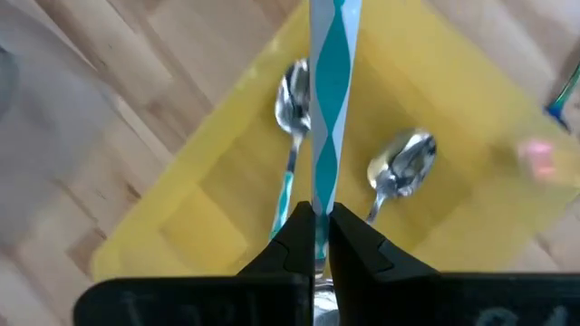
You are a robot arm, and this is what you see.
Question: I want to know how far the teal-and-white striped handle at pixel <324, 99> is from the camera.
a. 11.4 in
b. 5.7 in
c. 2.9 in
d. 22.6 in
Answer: c. 2.9 in

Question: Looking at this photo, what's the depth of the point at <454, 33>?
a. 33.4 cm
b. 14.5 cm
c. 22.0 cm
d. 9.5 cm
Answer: c. 22.0 cm

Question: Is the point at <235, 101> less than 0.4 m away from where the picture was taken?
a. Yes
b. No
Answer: a. Yes

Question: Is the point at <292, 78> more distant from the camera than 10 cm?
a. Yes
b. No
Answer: a. Yes

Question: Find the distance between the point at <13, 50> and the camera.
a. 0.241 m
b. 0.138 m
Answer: a. 0.241 m

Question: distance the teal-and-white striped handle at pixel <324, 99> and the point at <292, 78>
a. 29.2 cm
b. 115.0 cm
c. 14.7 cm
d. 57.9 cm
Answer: c. 14.7 cm

